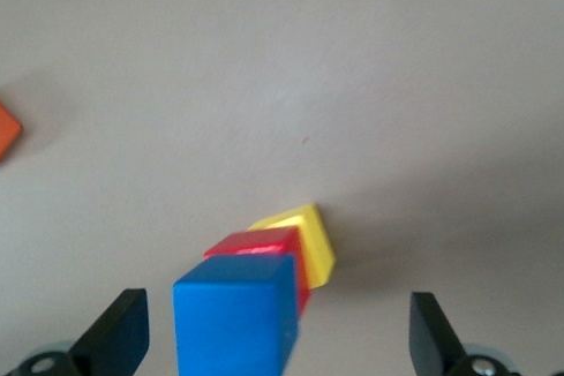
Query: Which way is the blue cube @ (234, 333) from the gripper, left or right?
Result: Left.
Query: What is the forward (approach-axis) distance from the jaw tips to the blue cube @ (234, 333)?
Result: 34 mm.
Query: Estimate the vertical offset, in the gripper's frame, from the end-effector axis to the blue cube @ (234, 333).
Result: Down by 32 mm.
